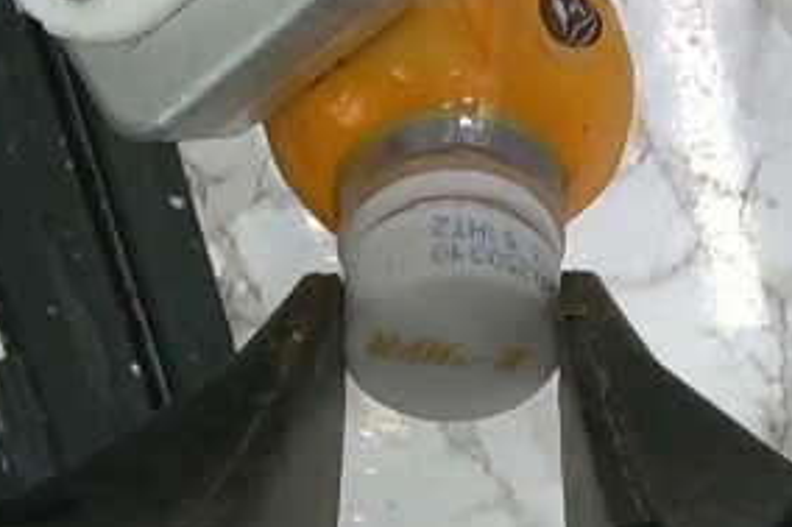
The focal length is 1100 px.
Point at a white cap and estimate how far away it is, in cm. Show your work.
Pixel: (447, 252)
Endpoints: (450, 171), (450, 419)
Apparent size = 419 - 171 = 248 px
True size ≈ 3.4 cm
Depth = focal length · true size / apparent size = 1100 · 3.4 / 248 = 15.1 cm
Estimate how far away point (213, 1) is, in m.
0.14
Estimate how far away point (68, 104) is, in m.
0.38
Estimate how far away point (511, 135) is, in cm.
16.1
